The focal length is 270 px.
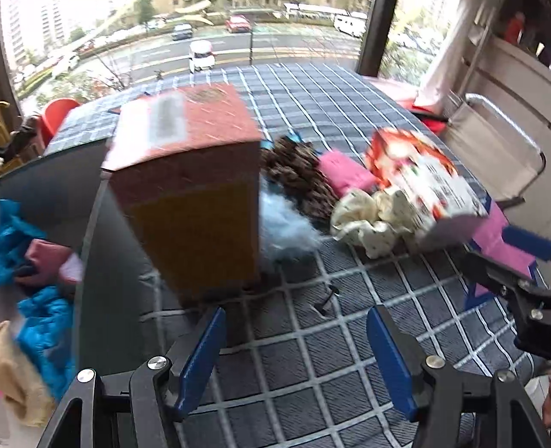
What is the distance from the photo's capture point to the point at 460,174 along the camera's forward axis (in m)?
0.25

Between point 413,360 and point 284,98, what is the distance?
489 mm

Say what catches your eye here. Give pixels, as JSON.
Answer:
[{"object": "grey bin", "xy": [44, 189]}]

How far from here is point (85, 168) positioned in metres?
0.22

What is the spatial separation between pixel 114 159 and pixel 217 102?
0.212 feet

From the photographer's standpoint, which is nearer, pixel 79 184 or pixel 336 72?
pixel 79 184

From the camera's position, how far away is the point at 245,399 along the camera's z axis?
6.44 inches

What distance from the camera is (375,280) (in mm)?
233

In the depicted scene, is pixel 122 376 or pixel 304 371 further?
pixel 304 371

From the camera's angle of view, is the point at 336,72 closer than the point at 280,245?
No

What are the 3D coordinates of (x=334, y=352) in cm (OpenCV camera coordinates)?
(4.6, 10.3, 19.0)

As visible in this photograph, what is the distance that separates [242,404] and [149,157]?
6.84 inches

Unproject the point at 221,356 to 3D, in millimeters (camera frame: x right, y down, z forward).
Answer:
(-43, 102, 185)

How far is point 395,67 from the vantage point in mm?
1120

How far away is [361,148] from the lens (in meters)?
0.37

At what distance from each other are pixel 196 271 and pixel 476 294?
28.5cm

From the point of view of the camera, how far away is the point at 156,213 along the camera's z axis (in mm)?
126

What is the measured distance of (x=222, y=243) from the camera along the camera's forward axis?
166mm
